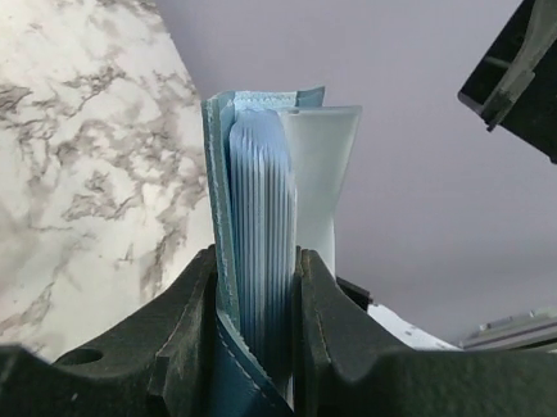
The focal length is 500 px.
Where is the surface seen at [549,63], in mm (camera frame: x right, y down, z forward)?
(135, -72, 245)

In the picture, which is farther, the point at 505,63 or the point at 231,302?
the point at 505,63

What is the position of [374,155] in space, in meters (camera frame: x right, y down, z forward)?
(0.128, -0.071, 0.672)

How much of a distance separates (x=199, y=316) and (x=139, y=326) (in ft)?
0.047

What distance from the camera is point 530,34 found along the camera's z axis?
0.212 m

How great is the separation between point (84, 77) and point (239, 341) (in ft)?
1.307

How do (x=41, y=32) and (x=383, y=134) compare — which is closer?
(x=41, y=32)

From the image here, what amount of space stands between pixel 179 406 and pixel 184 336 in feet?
0.036

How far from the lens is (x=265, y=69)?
66.1 centimetres

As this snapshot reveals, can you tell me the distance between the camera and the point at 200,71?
67.3 cm

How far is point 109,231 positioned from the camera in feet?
1.319

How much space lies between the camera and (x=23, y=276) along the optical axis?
31.2cm

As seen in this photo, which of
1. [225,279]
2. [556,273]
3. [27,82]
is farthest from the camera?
[556,273]

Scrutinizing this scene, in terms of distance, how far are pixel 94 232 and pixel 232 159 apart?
0.312 metres

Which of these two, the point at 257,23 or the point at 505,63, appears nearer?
the point at 505,63

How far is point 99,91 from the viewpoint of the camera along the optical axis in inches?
17.84

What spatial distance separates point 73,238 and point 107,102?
15.3cm

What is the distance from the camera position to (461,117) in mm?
631

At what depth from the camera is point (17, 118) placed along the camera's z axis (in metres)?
0.351

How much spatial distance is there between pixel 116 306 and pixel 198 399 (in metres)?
0.301

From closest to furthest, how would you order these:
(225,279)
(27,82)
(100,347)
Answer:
(100,347), (225,279), (27,82)

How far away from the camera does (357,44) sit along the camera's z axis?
627 millimetres

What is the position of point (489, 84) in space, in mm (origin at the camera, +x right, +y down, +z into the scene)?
(106, -63, 250)
